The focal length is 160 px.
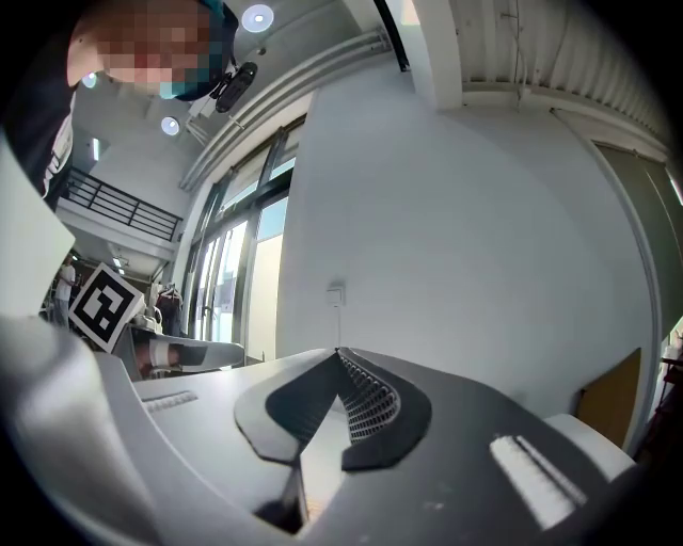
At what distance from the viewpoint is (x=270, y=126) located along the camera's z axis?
2289 mm

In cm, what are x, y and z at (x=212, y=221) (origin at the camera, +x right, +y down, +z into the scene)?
(-233.1, -89.2, 241.9)

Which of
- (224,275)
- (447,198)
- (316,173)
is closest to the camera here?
(447,198)

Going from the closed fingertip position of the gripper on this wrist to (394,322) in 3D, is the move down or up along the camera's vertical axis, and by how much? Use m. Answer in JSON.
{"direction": "down", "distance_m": 0.154}

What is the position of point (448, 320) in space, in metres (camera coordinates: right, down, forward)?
(0.395, 0.185, 0.511)

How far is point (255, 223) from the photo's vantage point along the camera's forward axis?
1.76m

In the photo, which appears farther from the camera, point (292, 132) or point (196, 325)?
point (292, 132)

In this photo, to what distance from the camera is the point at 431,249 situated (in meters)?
0.60

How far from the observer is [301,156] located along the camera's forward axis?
3.883 feet

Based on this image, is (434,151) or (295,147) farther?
(295,147)

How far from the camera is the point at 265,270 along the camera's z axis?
150.1 cm

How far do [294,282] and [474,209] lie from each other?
0.95 meters

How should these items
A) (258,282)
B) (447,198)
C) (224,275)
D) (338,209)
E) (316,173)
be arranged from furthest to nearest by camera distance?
(224,275)
(258,282)
(316,173)
(338,209)
(447,198)

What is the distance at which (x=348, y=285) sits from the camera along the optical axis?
0.73 meters

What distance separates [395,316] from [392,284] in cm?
13.0

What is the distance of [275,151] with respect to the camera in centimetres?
211.0

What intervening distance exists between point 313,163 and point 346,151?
274 millimetres

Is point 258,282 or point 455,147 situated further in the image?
point 258,282

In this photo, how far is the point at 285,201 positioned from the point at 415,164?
4.556 ft

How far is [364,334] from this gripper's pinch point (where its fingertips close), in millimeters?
586

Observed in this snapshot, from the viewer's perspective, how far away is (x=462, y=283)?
51.7 cm

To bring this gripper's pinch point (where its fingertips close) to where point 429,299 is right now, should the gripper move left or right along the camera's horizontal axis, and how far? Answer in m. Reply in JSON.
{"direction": "right", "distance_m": 0.344}

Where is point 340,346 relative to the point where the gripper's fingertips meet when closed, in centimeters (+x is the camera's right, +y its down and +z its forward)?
(0.8, 28.5, 57.0)

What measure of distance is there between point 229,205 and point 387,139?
8.535 ft

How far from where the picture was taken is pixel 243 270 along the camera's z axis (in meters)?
1.61

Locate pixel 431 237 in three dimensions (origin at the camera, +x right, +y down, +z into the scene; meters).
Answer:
(0.375, -0.136, 0.608)

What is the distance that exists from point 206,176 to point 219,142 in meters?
1.04
